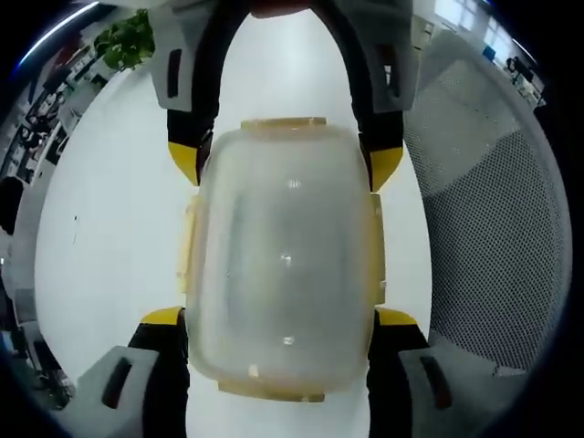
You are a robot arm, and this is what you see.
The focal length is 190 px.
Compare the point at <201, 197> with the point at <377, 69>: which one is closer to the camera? the point at <377, 69>
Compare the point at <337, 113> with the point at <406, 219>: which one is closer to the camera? the point at <406, 219>
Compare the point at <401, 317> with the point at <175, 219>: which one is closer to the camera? the point at <401, 317>
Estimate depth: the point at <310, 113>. roughly 222 millimetres
